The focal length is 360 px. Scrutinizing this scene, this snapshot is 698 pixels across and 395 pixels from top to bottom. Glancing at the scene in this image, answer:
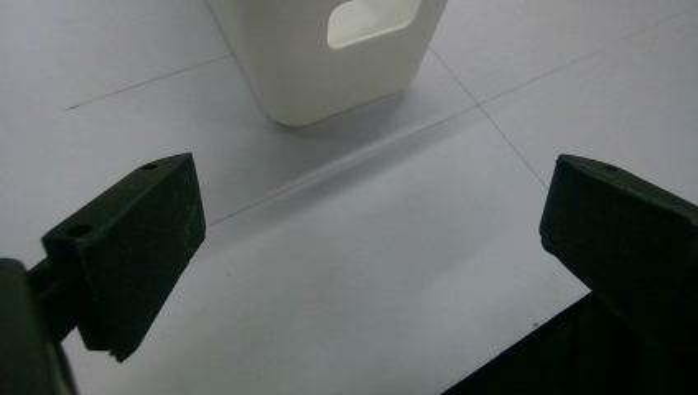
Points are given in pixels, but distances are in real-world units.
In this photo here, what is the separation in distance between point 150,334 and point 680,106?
306mm

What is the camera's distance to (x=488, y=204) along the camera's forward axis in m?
0.176

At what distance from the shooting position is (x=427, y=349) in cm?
14.6

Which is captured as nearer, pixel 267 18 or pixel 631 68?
pixel 267 18

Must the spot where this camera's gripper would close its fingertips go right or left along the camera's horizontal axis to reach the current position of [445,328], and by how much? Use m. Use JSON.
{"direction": "right", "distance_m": 0.036}

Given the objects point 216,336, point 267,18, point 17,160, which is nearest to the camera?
point 267,18

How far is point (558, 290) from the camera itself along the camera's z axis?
0.527 feet

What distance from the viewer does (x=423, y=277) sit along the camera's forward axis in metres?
0.158

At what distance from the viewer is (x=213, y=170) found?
172mm

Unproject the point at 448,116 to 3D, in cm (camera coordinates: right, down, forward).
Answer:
(5.5, -4.5, 19.7)

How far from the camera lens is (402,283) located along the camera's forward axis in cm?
15.6

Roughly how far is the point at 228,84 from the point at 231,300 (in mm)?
116

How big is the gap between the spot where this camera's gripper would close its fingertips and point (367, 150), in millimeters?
79

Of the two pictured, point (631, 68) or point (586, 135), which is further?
point (631, 68)

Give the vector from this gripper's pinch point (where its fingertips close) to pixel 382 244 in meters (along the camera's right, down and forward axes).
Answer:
(0.011, 0.026, 0.055)

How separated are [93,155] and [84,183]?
0.050 ft

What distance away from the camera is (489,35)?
22.7cm

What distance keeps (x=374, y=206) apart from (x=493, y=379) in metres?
0.088

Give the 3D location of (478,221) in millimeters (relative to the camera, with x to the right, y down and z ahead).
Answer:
(62, 11, 172)

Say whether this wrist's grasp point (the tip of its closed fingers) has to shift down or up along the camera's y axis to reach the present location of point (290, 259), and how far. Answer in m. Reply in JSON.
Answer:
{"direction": "down", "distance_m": 0.032}

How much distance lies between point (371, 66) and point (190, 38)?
0.117m

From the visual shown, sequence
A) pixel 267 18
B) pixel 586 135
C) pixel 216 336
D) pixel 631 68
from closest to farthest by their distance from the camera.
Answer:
pixel 267 18 < pixel 216 336 < pixel 586 135 < pixel 631 68

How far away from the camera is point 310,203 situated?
16.9cm

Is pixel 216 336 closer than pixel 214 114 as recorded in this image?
Yes

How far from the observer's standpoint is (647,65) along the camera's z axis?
8.86 inches

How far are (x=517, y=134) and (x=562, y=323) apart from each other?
0.324 ft

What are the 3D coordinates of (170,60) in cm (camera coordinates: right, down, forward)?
(-10.0, -7.7, 19.9)
